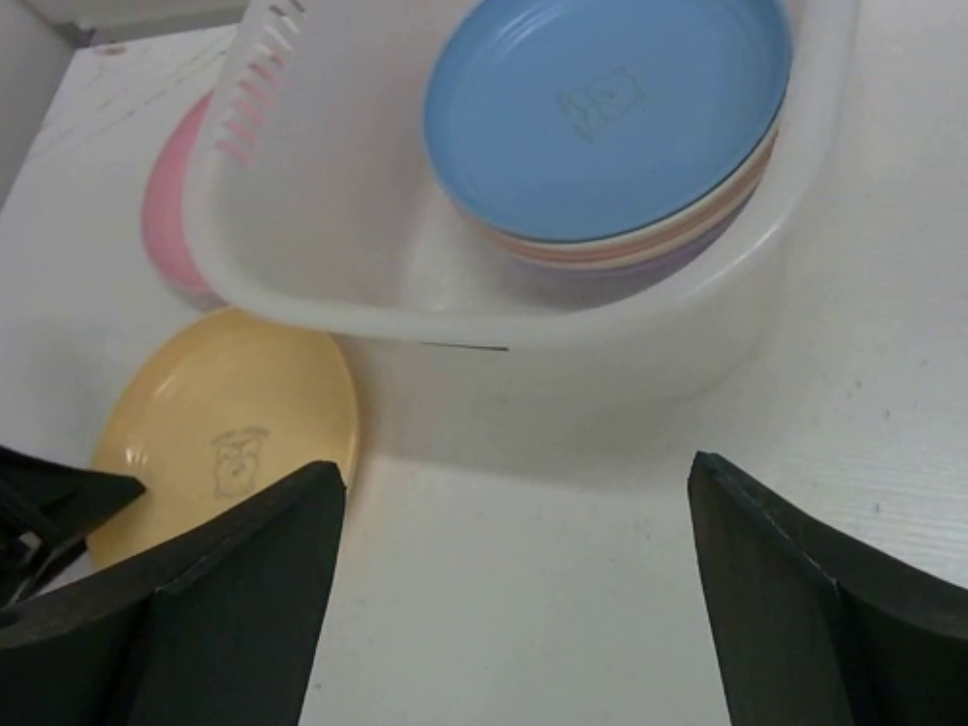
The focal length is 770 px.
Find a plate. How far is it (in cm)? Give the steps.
Location: (612, 80)
Edges: (436, 172), (779, 1)
Span in the image = √((779 − 436)² + (172 − 1)²) = 383 px
Real span ≈ 19.2 cm
Depth = focal length × real span ÷ span in the image = 770 × 19.2 ÷ 383 = 38.6 cm
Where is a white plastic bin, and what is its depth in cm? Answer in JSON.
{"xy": [320, 219], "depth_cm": 41.5}
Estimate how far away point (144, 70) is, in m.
0.672
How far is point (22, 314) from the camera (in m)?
0.605
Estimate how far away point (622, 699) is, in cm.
34.8
